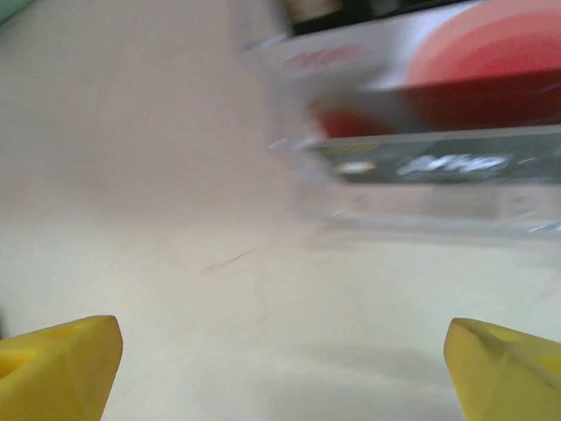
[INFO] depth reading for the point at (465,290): 5.5 inches
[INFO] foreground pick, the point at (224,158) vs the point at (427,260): the point at (427,260)
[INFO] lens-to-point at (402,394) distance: 6.0 inches
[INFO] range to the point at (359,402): 6.3 inches
